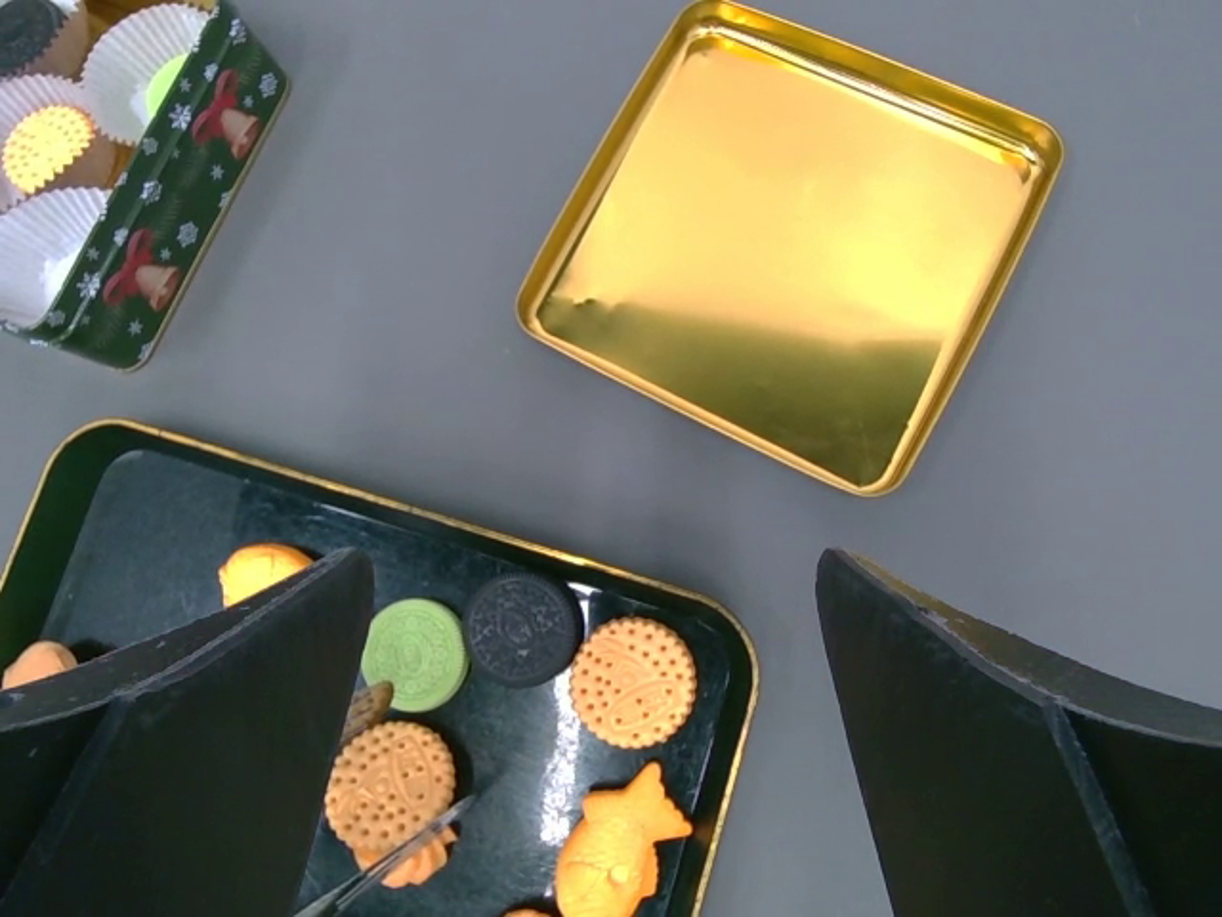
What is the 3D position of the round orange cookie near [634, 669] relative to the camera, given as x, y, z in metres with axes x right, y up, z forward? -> (0.009, -0.077, 0.282)
